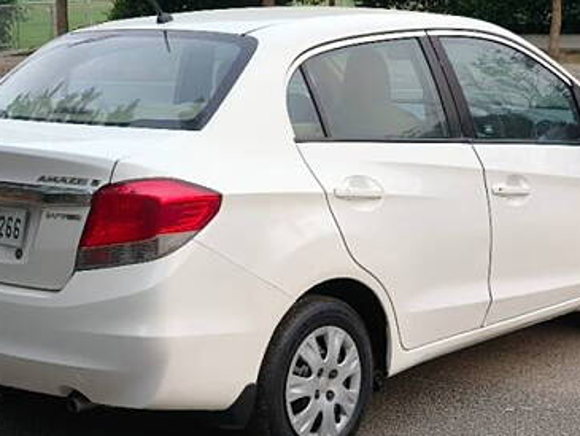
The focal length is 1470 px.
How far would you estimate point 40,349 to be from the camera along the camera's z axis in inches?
194

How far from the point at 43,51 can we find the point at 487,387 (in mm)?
2346

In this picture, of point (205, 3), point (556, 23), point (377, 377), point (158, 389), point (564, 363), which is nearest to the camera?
point (158, 389)

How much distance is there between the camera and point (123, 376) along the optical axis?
4.78m

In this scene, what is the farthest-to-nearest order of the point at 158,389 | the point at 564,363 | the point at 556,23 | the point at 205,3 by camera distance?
the point at 205,3, the point at 556,23, the point at 564,363, the point at 158,389

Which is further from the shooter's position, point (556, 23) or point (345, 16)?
point (556, 23)

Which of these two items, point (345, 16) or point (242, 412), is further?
point (345, 16)

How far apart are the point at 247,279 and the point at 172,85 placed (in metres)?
0.88

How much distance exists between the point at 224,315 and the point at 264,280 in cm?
20

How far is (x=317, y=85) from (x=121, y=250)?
1126mm

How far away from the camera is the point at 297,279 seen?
506cm

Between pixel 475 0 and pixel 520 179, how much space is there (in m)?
25.8

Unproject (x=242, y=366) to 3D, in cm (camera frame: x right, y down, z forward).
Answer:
(-16, 50, 491)

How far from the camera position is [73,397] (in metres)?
5.01

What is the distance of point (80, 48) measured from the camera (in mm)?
5851

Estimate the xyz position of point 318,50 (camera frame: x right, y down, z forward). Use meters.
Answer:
(0.11, -0.63, 5.54)

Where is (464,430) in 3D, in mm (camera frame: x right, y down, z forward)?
(683, 829, 5703)

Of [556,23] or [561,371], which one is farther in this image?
[556,23]

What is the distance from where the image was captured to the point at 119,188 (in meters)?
4.77

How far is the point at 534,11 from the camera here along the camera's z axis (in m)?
31.2

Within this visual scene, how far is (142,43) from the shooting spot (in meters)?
5.68

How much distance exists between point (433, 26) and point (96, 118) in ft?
5.02

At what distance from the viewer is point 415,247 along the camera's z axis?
556 cm
